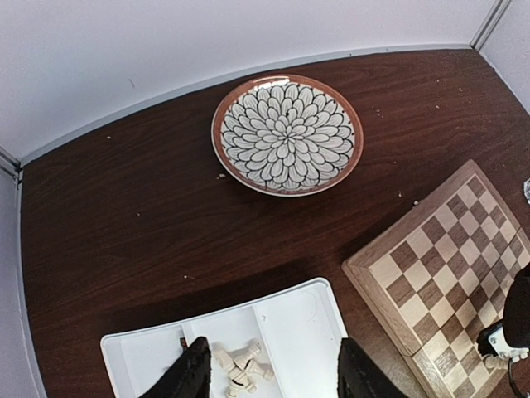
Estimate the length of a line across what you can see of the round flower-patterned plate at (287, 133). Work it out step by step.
True size ~ 20.3 cm
Edges: (212, 135), (362, 135)
Size in the image = 362 - 212 = 150 px
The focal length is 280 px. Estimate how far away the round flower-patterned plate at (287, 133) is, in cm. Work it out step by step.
Depth = focal length * true size / size in the image = 280 * 20.3 / 150 = 37.9 cm
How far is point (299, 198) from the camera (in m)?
0.364
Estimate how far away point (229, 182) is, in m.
0.371
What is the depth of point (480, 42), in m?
0.546
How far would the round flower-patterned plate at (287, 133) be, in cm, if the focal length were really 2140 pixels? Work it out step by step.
Depth = focal length * true size / size in the image = 2140 * 20.3 / 150 = 289.6 cm
